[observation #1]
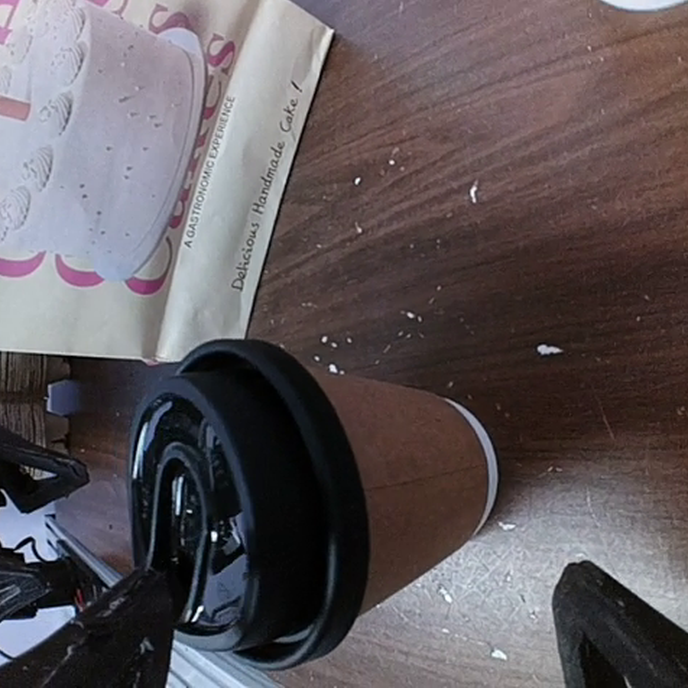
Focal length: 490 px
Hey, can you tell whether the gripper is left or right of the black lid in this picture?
right
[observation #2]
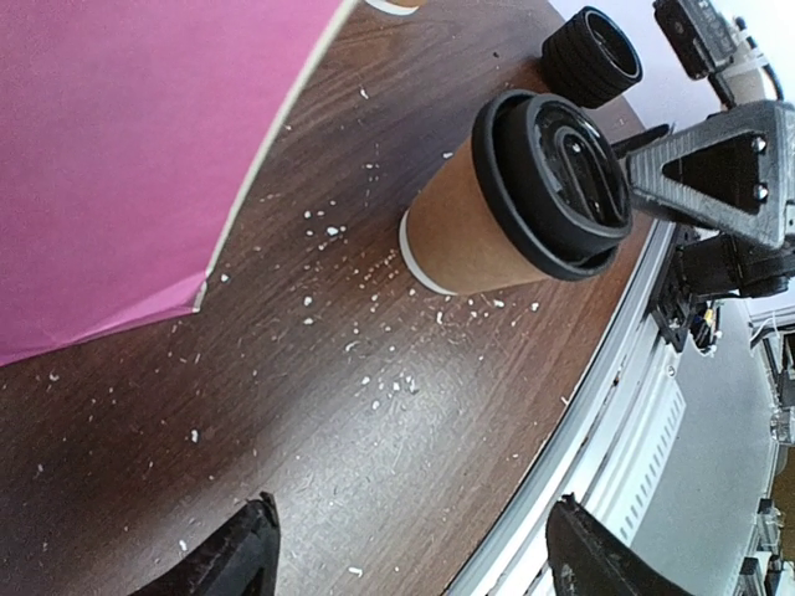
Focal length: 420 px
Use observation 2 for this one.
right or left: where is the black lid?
right
